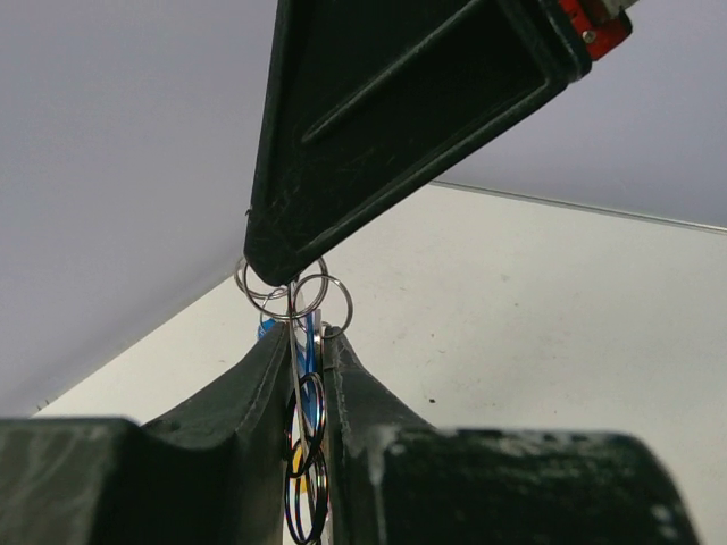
Taking depth into account, point <432, 366> and point <686, 110> are 46 cm apart.
Point <645, 236> lies at roughly 65 cm from the camera.
Measured from the camera, point <686, 110> is 64 cm away.
Relative to the camera, point <710, 81> sits at a depth of 61 cm.
In camera coordinates, point <432, 366> has a depth of 54 cm.
Ranking point <721, 502> and point <84, 479> by depth, the farther comes out as point <721, 502>.
Point <641, 67> is at a depth of 64 cm.
